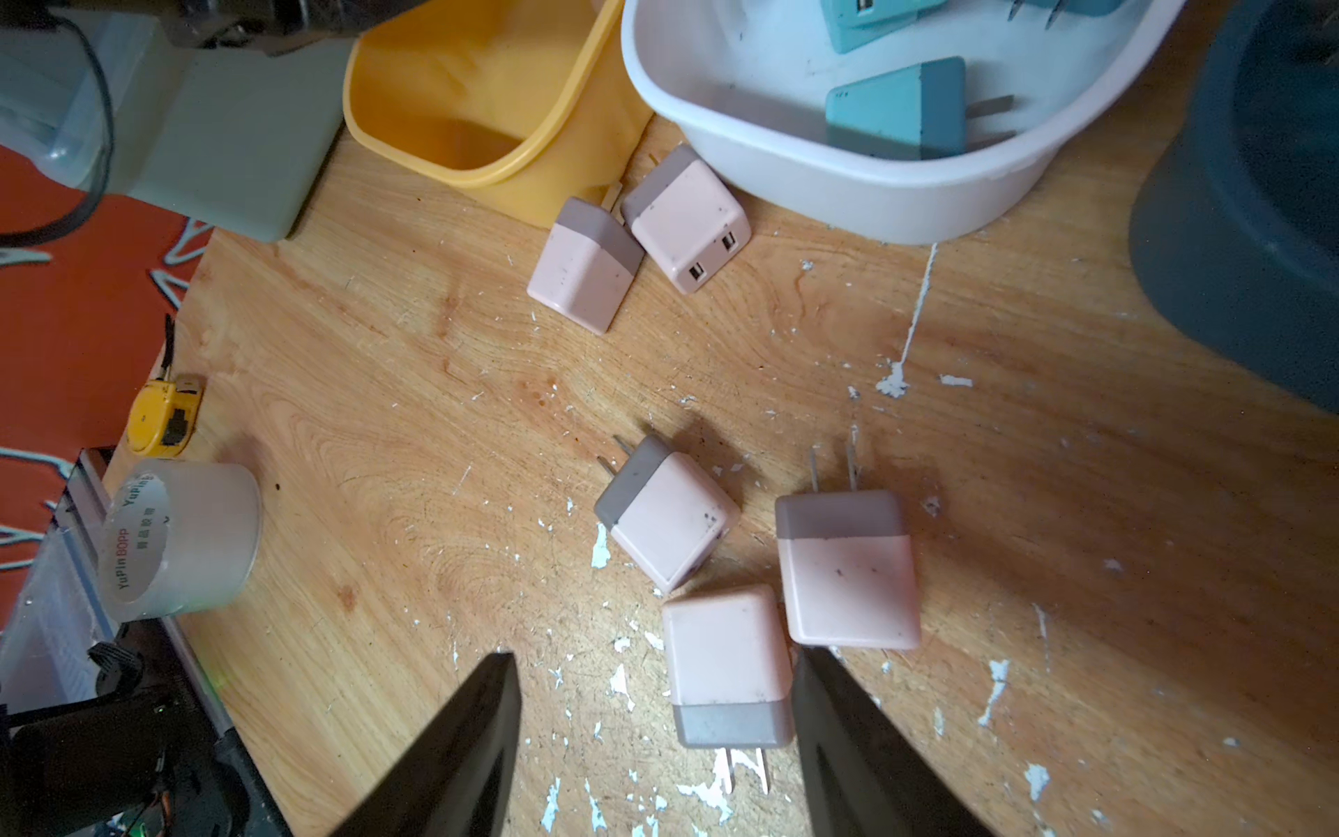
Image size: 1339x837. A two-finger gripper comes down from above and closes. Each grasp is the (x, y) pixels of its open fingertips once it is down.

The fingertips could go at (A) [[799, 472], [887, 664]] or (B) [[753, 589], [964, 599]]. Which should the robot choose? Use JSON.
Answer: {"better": "A", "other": "blocked"}

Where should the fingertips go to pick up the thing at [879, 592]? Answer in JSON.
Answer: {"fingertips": [[834, 472], [853, 658]]}

